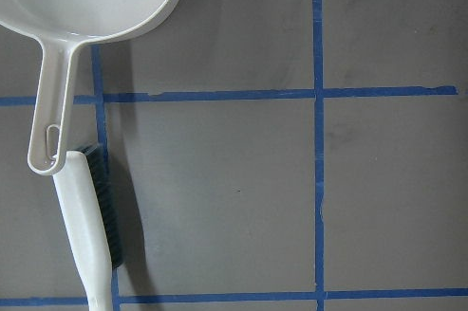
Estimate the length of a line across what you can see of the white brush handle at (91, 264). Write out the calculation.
Actual span ≈ 3.4 cm
Endpoints: (77, 268), (110, 261)
Span in pixels = √((110 - 77)² + (268 - 261)²) = 34 px
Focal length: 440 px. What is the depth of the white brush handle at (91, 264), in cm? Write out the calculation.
Distance = focal length · actual span / span in pixels = 440 · 3.4 / 34 = 44.0 cm
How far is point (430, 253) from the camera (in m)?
0.517
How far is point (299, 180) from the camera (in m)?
0.503
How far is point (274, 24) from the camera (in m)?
0.476
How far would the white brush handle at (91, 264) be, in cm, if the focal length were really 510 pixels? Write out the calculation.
Distance = focal length · actual span / span in pixels = 510 · 3.4 / 34 = 51.0 cm
